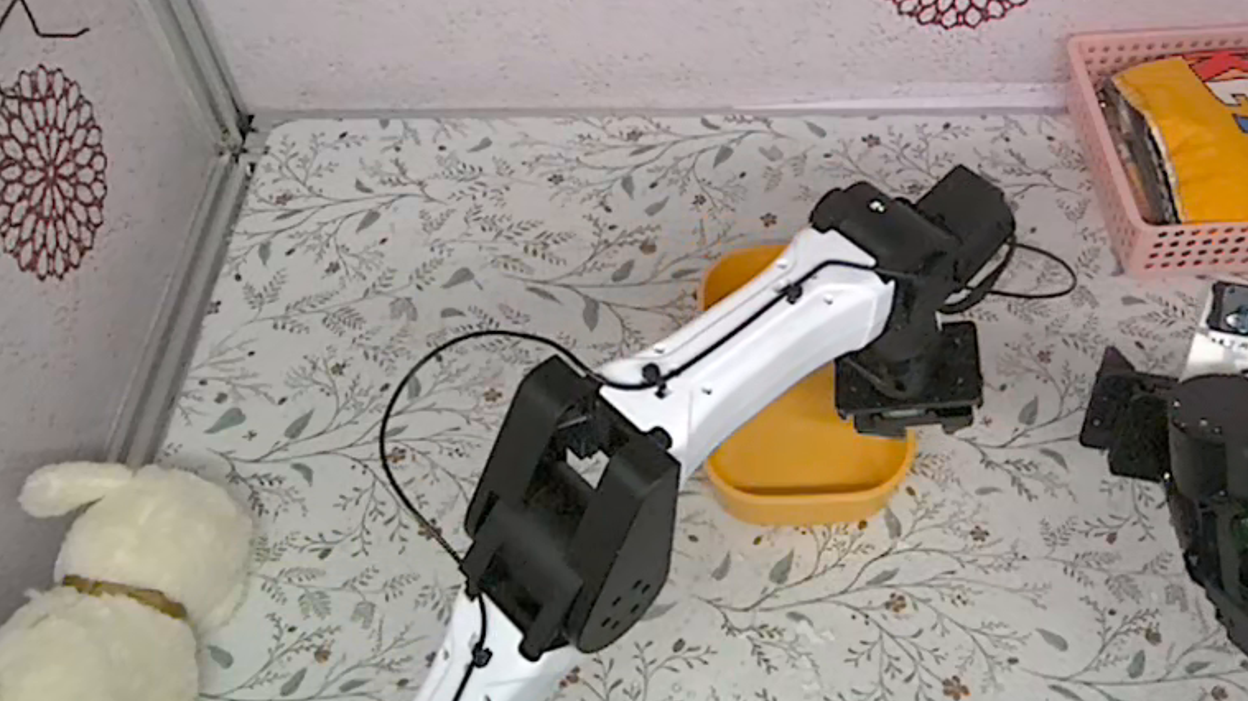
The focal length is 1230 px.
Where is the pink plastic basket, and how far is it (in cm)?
(1145, 246), 107.0 cm
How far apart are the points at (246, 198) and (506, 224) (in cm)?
26.8
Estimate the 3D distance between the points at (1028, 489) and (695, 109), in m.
0.520
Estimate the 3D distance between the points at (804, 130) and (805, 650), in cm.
53.6
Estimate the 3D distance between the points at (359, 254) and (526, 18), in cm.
27.6
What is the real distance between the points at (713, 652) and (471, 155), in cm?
56.1
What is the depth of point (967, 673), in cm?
88.6
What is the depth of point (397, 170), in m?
1.200
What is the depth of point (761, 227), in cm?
115.6
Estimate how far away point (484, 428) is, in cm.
101.5
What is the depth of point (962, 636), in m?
0.903
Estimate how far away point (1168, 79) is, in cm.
116.0
